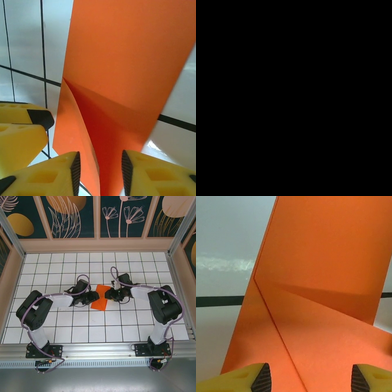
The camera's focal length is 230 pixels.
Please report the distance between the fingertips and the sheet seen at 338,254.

roughly 6.6 cm

